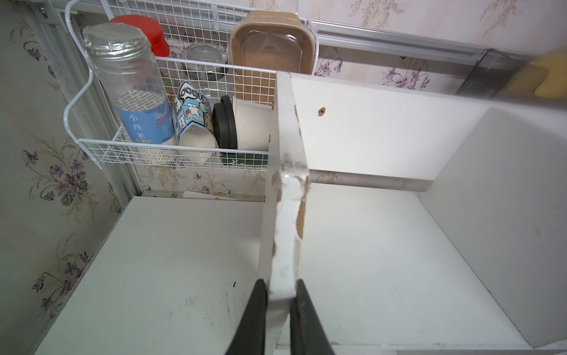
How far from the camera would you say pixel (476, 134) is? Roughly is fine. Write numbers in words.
Eighteen centimetres.

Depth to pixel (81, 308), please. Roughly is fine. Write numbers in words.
Thirty-two centimetres.

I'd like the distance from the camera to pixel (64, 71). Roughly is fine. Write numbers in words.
Thirty-four centimetres.

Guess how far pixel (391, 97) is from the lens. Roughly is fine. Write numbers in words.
Sixteen centimetres.

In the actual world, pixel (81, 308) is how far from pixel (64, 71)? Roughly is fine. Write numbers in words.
Thirty-seven centimetres.

